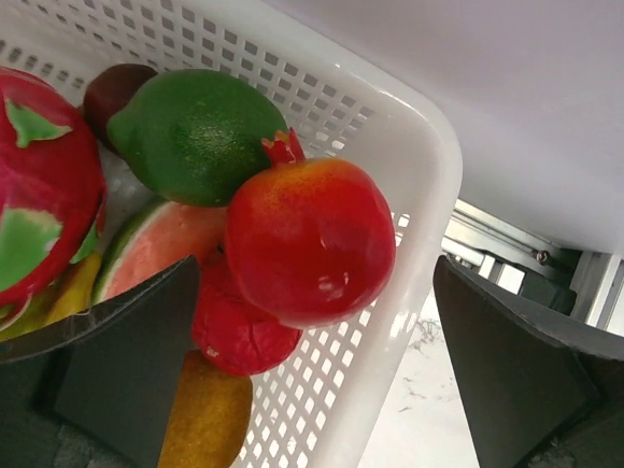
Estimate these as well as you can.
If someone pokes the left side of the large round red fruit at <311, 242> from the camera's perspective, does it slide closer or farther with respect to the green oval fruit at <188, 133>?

farther

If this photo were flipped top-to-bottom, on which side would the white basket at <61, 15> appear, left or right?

left

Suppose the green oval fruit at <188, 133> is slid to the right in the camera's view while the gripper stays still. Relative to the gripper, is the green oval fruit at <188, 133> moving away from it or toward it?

toward it

